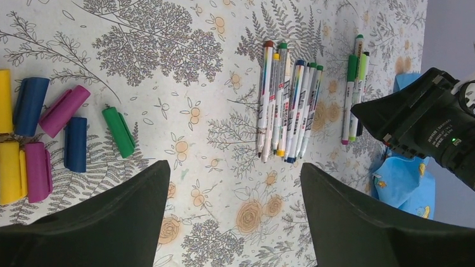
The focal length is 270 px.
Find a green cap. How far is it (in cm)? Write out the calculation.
Pixel: (121, 133)
Opposite edges: (109, 108), (130, 154)
Size in the image = √((130 - 109)² + (154 - 108)²) = 51 px
Real size ≈ 4.0 cm
Distance = focal length × real size / size in the image = 270 × 4.0 / 51 = 21.2 cm
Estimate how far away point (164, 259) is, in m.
0.263
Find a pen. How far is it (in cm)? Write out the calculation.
Pixel: (268, 45)
Opposite edges: (260, 156), (269, 40)
Size in the image = √((269 - 260)² + (156 - 40)²) = 116 px
Real size ≈ 13.4 cm
Distance = focal length × real size / size in the image = 270 × 13.4 / 116 = 31.2 cm
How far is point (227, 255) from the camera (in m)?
0.311
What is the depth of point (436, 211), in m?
0.640
